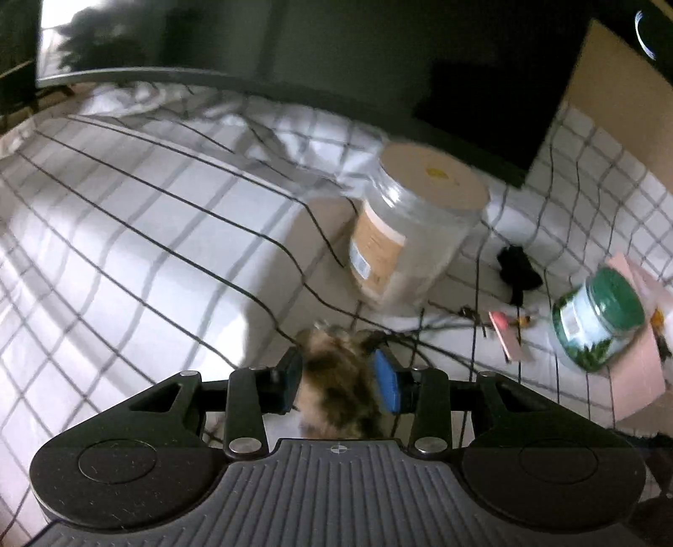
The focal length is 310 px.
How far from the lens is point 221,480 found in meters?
0.048

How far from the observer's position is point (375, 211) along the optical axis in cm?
17.4

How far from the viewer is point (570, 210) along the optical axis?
0.284 m

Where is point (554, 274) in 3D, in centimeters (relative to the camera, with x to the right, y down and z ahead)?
(24.5, -0.6, 29.8)

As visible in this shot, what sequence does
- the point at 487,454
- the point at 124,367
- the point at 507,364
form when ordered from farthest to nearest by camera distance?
the point at 507,364
the point at 124,367
the point at 487,454

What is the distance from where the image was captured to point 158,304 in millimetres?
167

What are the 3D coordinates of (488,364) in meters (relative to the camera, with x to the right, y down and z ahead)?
(0.112, 0.063, 0.212)

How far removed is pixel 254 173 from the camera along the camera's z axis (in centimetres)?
21.7

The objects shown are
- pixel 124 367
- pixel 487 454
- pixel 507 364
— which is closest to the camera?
pixel 487 454

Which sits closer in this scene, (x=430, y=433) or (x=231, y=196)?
(x=430, y=433)

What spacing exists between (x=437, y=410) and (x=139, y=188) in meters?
0.237

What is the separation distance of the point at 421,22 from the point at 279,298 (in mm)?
217

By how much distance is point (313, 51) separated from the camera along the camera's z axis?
0.667 ft

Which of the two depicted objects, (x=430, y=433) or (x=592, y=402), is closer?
(x=430, y=433)

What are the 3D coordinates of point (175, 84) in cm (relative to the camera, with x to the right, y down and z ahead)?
(-18.6, -22.3, 27.3)

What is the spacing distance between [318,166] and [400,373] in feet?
0.843

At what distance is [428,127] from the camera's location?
21.8 centimetres

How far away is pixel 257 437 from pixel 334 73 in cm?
25.0

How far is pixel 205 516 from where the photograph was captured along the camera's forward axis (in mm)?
38

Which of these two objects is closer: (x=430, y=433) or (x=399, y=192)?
(x=430, y=433)

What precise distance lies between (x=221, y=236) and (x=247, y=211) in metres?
0.025

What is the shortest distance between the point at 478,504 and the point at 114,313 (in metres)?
0.209

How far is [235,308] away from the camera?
0.165 metres
